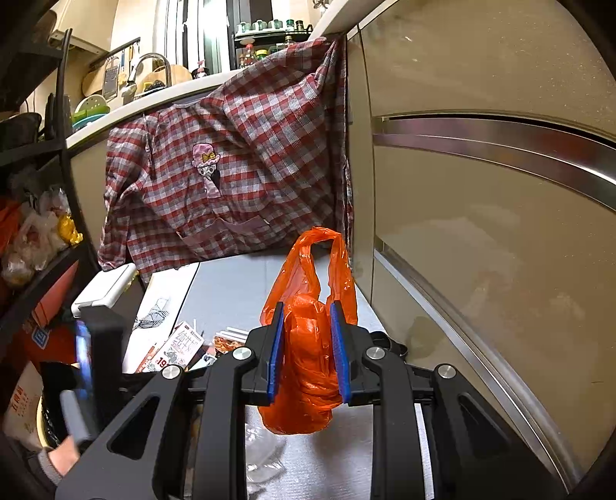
From the viewpoint of this photo, the surface at x=412, y=292 is 10.6 in away.
For the surface at x=248, y=119 versus the surface at x=185, y=192, the deeper object is the surface at x=185, y=192.
The straight-line distance between the surface at x=233, y=302 and the surface at x=240, y=315 is 1.9 in.
The camera's distance to the surface at x=318, y=194 comes out to 18.4 in.
The 3D distance between the surface at x=248, y=119 and the surface at x=412, y=292 comes to 16.0 in.
The depth of the surface at x=154, y=139 exceeds that of the surface at x=240, y=315 by 3.4 in.
The segment joining the surface at x=185, y=192 and the surface at x=154, y=139 has a length of 7.6 in.
The photo places the surface at x=233, y=302 at a depth of 18.4 in.
